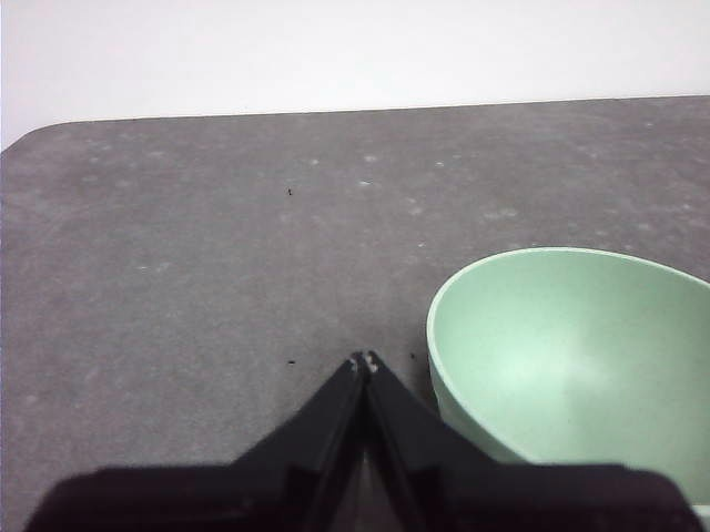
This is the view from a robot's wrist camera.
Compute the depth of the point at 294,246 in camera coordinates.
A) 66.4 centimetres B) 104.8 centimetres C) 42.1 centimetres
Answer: C
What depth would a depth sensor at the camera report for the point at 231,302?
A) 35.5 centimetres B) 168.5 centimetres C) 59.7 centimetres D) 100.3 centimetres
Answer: A
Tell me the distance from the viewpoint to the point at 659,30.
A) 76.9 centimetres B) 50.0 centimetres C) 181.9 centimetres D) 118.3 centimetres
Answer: A
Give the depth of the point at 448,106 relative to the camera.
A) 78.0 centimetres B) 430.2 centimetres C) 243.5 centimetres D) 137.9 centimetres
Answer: A
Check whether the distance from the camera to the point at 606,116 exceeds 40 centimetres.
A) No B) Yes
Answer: B
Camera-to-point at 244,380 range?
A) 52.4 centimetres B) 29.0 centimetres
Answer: B
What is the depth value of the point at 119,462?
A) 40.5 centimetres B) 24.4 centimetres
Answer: B
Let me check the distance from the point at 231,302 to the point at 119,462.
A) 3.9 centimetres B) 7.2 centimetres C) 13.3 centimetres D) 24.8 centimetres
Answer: C
